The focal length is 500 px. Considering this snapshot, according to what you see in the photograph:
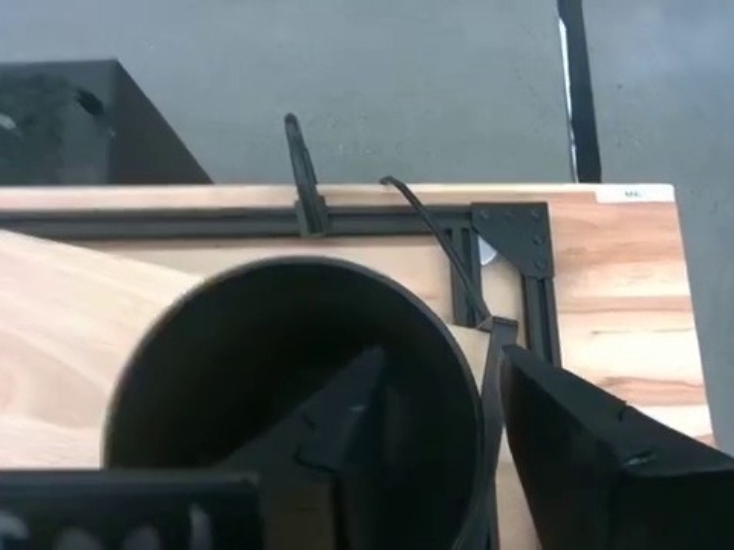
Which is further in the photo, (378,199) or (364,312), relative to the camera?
(378,199)

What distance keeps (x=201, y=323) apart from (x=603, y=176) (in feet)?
4.577

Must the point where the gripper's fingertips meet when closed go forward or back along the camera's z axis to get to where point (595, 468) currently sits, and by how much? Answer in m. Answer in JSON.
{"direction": "back", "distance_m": 0.045}

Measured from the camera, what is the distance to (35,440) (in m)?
0.228

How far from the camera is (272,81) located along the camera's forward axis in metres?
1.396

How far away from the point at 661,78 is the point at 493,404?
152.3cm

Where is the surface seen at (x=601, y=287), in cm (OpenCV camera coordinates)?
(18.8, 1.0, 38.8)

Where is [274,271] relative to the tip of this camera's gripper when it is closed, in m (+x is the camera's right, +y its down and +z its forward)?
(-0.037, -0.020, 0.005)

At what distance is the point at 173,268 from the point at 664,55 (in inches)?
61.08

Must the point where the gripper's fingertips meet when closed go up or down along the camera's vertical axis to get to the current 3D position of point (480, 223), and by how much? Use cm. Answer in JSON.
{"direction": "up", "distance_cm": 5.9}

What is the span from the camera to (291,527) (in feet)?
0.144

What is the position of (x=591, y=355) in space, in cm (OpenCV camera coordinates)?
(17.4, 6.2, 37.6)

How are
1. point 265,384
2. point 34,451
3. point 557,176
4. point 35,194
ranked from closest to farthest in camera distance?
point 265,384
point 34,451
point 35,194
point 557,176

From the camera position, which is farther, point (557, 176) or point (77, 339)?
point (557, 176)

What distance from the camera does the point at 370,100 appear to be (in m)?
1.374

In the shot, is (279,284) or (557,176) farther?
(557,176)

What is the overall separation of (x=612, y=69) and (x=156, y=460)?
160.1 centimetres

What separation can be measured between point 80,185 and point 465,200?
0.576 meters

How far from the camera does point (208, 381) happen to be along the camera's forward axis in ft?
0.422

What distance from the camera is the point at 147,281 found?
243 millimetres

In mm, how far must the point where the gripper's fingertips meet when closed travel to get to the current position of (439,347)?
4

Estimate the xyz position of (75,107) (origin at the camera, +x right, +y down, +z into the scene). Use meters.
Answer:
(-0.415, -0.239, 0.730)

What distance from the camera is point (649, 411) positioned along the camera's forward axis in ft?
1.199

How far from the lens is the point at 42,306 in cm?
24.1

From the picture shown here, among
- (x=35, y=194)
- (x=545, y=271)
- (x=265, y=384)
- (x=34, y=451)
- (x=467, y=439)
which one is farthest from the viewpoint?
(x=35, y=194)

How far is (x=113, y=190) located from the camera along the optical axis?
41.1 cm

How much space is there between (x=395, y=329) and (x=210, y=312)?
0.043 meters
